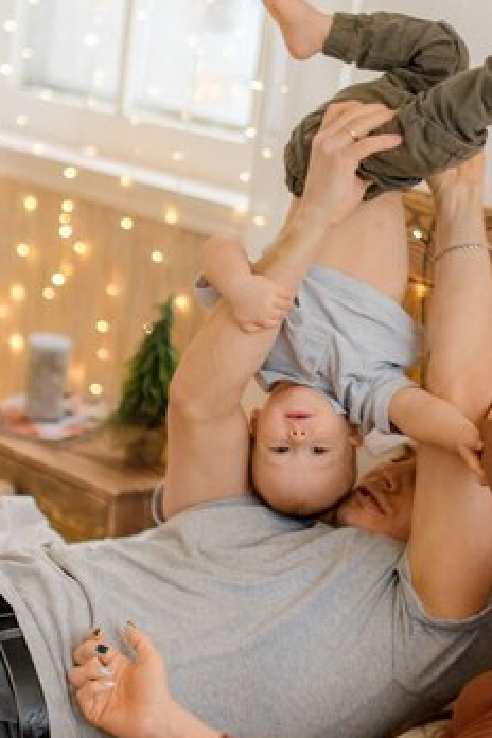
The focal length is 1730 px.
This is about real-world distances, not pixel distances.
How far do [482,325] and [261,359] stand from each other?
0.26 meters

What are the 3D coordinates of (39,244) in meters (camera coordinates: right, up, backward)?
(-0.43, 0.26, -3.59)

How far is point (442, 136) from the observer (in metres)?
1.94

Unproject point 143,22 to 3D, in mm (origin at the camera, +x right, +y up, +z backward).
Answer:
(-202, 683, -3384)

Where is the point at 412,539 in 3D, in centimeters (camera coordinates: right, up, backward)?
(19, -19, -199)

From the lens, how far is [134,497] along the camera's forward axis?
114 inches

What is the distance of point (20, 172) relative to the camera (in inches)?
141

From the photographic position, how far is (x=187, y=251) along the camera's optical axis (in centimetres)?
327

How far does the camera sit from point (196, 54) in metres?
3.30

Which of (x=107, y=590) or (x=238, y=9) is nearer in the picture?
(x=107, y=590)

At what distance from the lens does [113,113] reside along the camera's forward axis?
346cm

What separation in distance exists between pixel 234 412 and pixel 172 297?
963 millimetres

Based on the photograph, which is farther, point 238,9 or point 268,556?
point 238,9

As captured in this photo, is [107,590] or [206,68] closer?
[107,590]

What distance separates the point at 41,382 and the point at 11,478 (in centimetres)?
21

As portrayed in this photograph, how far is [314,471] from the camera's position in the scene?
210cm

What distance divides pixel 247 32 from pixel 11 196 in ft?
2.30

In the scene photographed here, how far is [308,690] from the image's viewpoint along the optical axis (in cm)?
194

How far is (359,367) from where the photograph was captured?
2069 millimetres

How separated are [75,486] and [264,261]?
3.27 ft

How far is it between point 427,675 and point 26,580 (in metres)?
0.47
